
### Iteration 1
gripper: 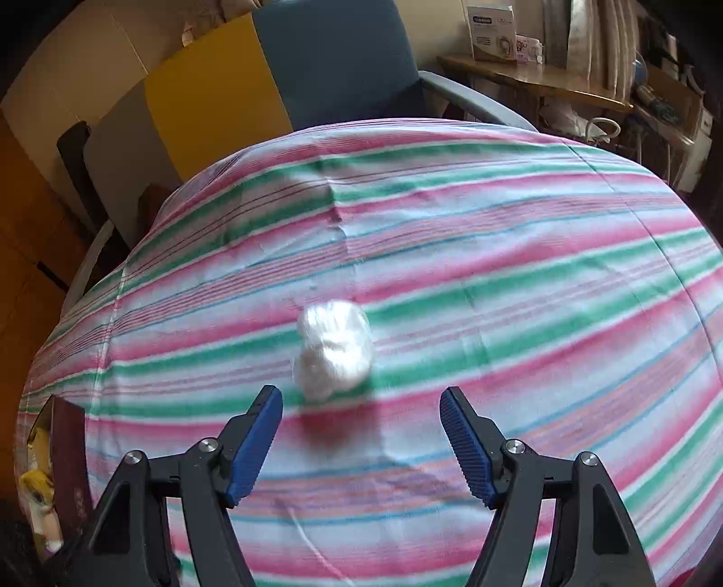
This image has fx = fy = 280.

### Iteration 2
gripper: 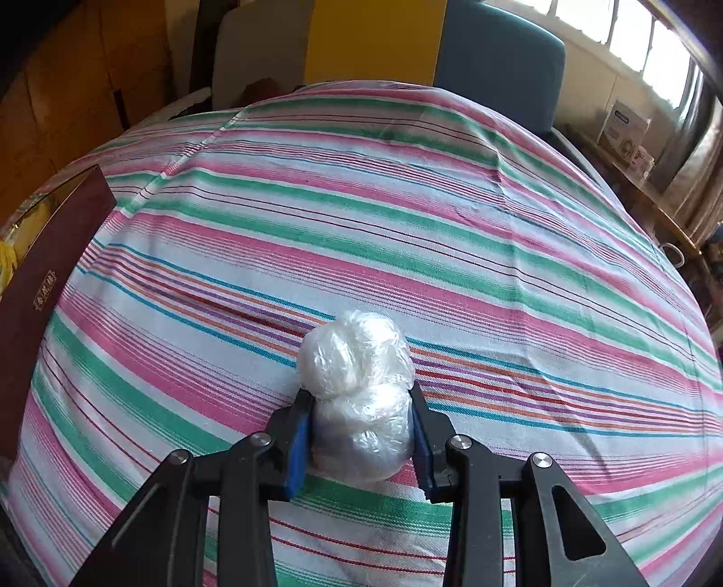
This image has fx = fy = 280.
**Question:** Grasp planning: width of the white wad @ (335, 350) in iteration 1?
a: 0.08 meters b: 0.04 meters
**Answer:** b

